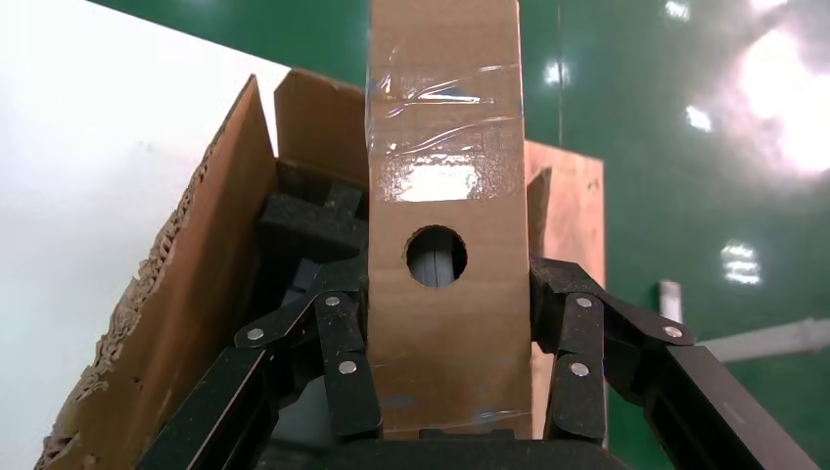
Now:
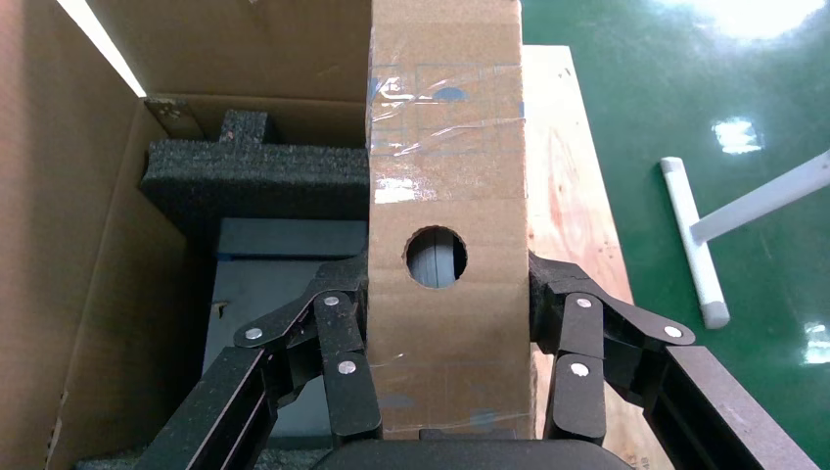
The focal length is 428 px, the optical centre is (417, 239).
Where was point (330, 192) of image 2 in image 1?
hidden
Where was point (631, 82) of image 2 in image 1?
[650, 206]
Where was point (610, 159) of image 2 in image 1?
[615, 269]
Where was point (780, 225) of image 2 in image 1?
[754, 370]
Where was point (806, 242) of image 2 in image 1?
[774, 391]
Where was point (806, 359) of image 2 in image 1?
out of view
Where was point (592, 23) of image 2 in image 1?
[628, 145]
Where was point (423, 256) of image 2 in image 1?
moved
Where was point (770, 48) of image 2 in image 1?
[778, 208]
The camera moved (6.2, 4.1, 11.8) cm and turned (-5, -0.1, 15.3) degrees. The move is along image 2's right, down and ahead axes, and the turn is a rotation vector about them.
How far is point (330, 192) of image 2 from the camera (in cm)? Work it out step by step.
In image 1: hidden, so can't triangulate
Depth by eye: about 42.1 cm
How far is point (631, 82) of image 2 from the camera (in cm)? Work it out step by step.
In image 1: (650, 206)
Lens distortion: small
Corrected for the turn = (650, 206) rotated by (5, 0.1, -15.3) degrees = (633, 107)
Disparity in y = 107 - 82 = 25 px
Pixels from centre = 107 - 239 = -132 px
Depth = (focal length * move down - pixels from centre * move ahead) / disparity = (428 * 4.1 - (-132) * 11.8) / 25 = (1754.8 - (-1557.6)) / 25 = 3312.4 / 25 = 132.5 cm
